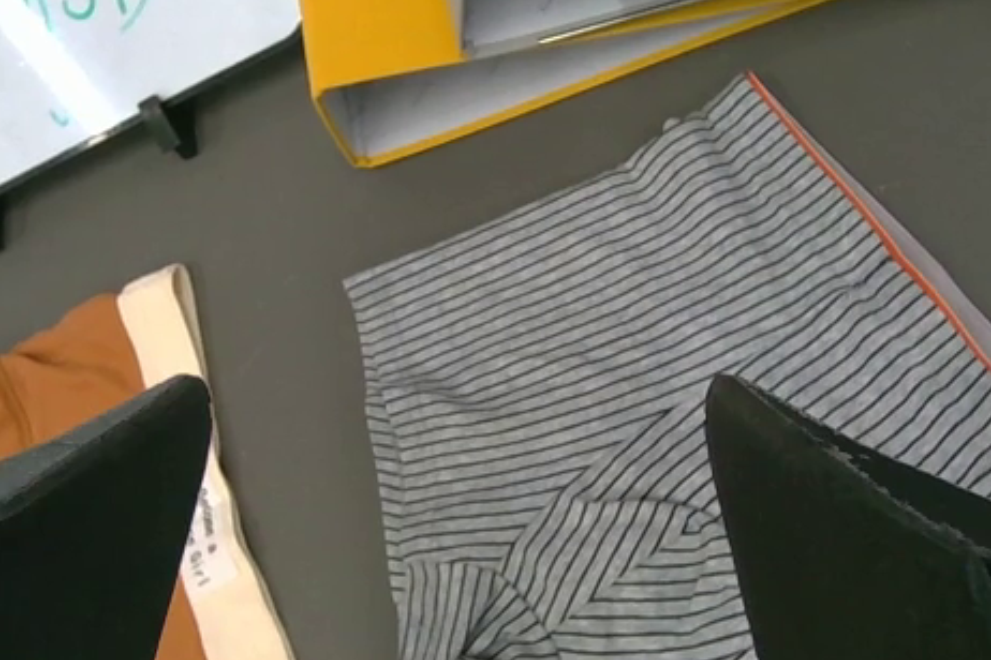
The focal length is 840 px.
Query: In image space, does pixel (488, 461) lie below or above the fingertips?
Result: Pixel (488, 461) appears below the fingertips in the image.
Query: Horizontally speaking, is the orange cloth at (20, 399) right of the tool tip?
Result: no
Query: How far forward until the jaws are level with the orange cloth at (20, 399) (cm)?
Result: Around 16.6 cm forward.
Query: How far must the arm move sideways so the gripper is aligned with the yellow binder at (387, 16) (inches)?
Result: Maybe 1.4 in to the left.
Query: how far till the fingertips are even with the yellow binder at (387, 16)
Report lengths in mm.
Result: Roughly 260 mm ahead of the tips.
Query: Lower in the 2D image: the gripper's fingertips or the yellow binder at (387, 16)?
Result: In the 2D image, the gripper's fingertips appear lower than the yellow binder at (387, 16).
